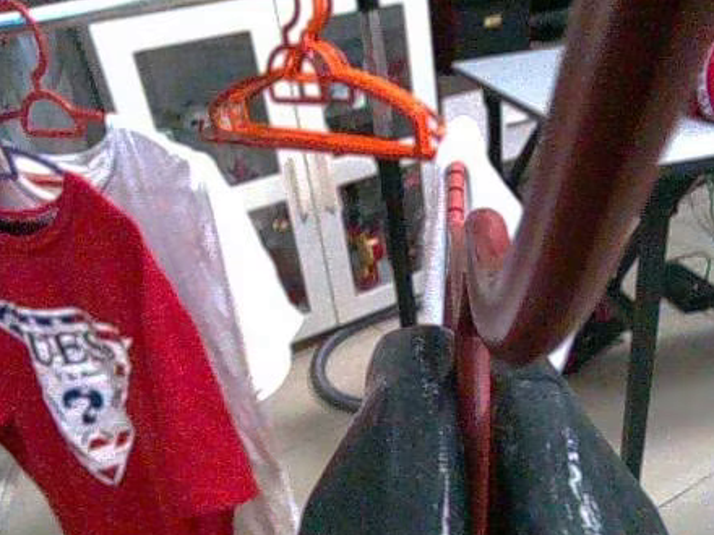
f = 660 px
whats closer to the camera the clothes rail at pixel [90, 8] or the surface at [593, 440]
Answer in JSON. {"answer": "surface at [593, 440]"}
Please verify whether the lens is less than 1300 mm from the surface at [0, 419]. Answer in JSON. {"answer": true}
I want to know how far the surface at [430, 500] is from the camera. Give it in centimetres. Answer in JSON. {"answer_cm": 5.9}
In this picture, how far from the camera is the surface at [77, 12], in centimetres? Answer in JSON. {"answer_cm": 63.6}
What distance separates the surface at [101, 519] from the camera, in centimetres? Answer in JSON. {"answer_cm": 74.3}
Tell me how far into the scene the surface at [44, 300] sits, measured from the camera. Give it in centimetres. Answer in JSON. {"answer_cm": 63.2}
